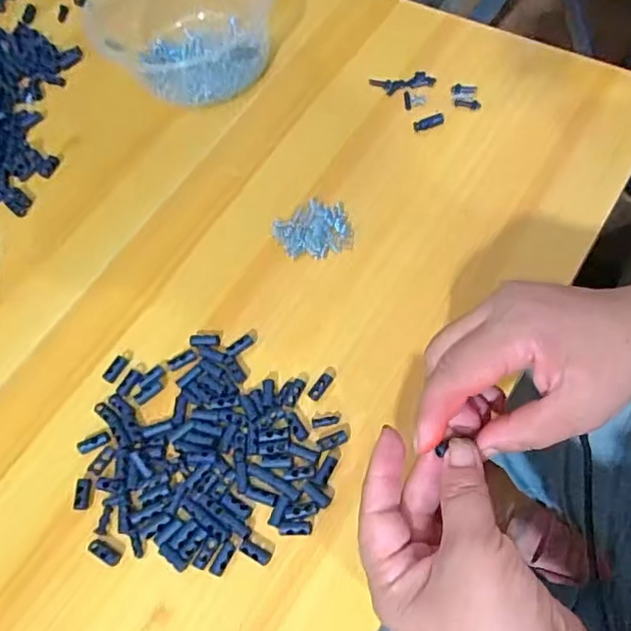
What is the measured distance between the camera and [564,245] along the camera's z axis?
1.269 ft

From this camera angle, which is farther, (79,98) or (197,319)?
(79,98)

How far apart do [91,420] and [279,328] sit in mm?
129

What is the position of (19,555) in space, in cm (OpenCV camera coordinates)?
(-16.8, 14.1, 35.5)

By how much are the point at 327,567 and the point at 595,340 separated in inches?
7.37

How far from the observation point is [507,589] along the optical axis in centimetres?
20.7

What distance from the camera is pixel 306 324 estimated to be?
15.46 inches

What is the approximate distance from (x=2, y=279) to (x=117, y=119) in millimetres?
158

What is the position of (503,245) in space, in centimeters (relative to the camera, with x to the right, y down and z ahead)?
(13.3, -4.9, 39.7)

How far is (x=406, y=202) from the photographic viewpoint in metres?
0.424

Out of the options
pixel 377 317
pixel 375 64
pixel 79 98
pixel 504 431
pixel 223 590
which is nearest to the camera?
pixel 504 431

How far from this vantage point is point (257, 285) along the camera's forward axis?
1.357 feet

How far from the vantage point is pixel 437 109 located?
1.488 ft

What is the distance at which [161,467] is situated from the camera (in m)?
0.356

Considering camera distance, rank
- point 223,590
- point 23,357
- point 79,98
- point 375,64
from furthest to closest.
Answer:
point 79,98, point 375,64, point 23,357, point 223,590

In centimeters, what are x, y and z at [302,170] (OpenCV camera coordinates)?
(-0.5, -10.5, 45.6)

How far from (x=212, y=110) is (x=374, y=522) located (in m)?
0.362

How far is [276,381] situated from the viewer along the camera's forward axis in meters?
0.372

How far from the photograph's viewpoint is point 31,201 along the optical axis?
487 millimetres

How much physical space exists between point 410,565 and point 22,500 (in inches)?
9.88

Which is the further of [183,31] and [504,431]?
[183,31]

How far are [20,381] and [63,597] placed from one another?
14.8cm

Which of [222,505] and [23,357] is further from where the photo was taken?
[23,357]
